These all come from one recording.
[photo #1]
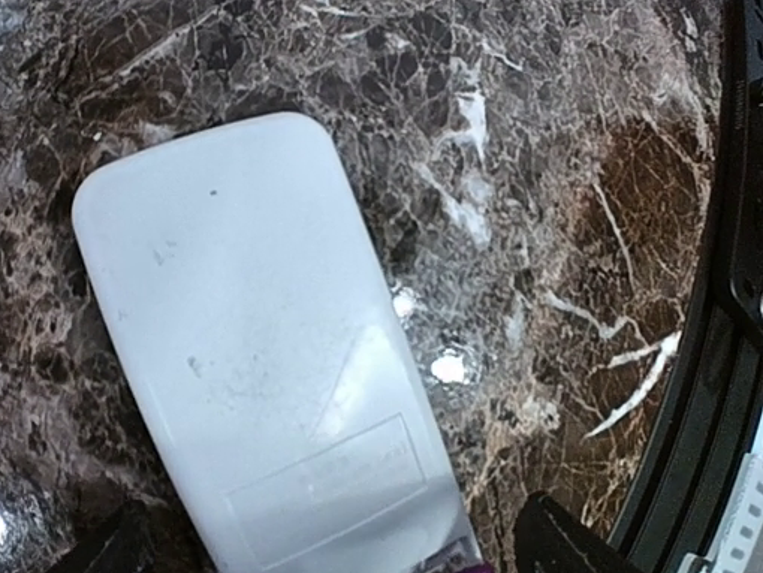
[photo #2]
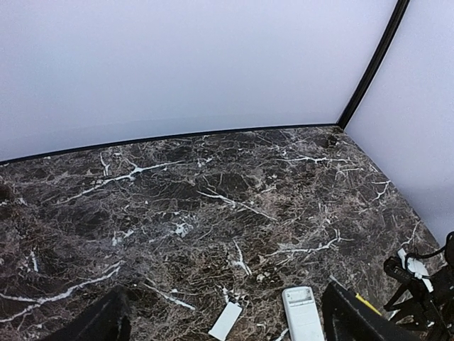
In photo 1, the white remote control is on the left.
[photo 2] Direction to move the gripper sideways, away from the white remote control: left.
